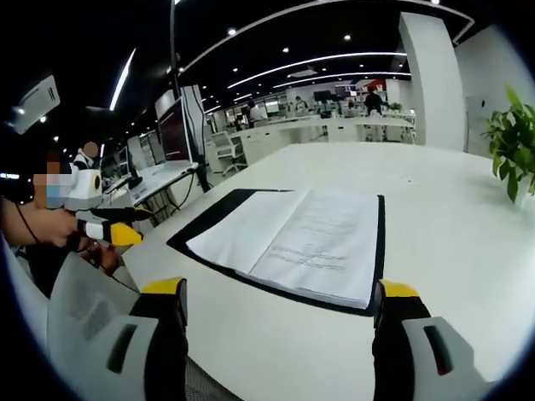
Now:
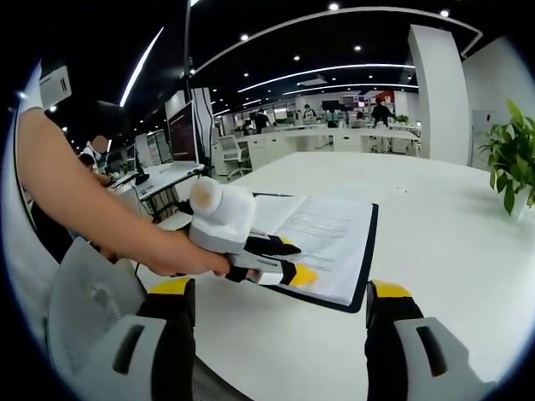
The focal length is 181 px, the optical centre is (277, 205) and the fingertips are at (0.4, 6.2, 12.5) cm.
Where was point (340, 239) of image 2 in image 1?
[350, 235]
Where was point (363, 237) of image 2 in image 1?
[373, 232]
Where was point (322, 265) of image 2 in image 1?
[334, 264]
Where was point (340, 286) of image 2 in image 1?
[355, 285]
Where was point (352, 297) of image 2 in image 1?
[369, 296]
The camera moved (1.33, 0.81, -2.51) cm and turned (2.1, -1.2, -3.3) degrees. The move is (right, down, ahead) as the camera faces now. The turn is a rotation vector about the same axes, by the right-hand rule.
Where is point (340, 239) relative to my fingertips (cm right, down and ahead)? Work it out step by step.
In image 1: (350, 235)
Lens distortion: too large to triangulate
Estimated depth: about 32.0 cm
Right of the camera: about 11.7 cm
Down from the camera: about 6.4 cm
From the fingertips = (right, down, depth) - fingertips = (11.7, 6.4, 32.0) - (0.4, 6.2, 12.5) = (11.3, 0.2, 19.5) cm
If I closed now, would that point be between the fingertips? no
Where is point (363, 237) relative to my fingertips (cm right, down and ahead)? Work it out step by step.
In image 1: (373, 232)
Lens distortion: too large to triangulate
Estimated depth: about 31.1 cm
Right of the camera: about 16.4 cm
Down from the camera: about 6.1 cm
From the fingertips = (right, down, depth) - fingertips = (16.4, 6.1, 31.1) - (0.4, 6.2, 12.5) = (16.0, -0.1, 18.6) cm
If I closed now, would that point be between the fingertips? no
